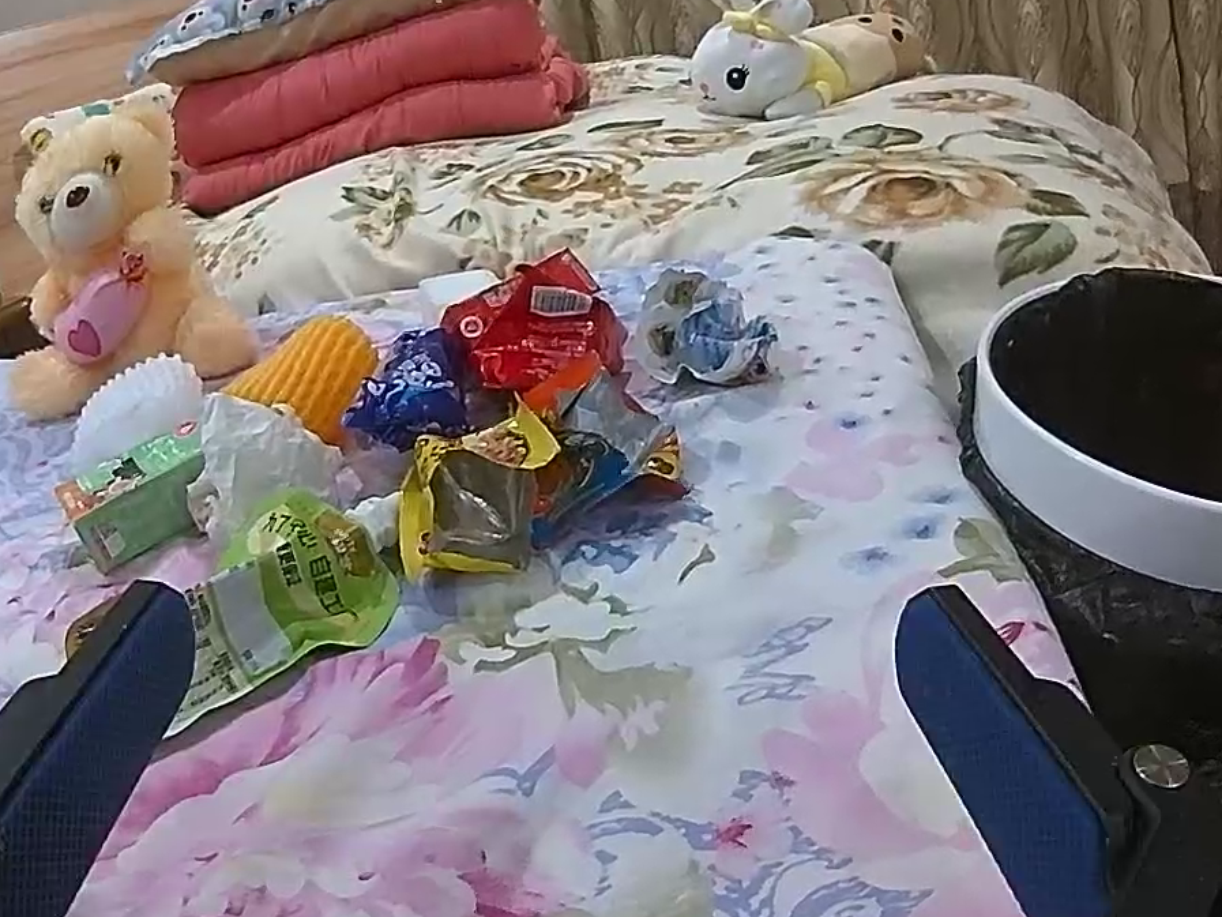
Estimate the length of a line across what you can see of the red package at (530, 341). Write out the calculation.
Physical size ≈ 7.0 cm
Opposite edges: (476, 372), (604, 301)
Apparent size = √((604 - 476)² + (372 - 301)²) = 146 px
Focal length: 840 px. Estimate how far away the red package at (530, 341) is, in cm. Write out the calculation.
Depth = focal length × physical size / apparent size = 840 × 7.0 / 146 = 40.3 cm
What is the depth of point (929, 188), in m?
0.575
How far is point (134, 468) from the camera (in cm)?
36.7
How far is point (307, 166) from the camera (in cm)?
108.3
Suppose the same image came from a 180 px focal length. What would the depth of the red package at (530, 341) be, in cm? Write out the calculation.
Depth = focal length × physical size / apparent size = 180 × 7.0 / 146 = 8.6 cm
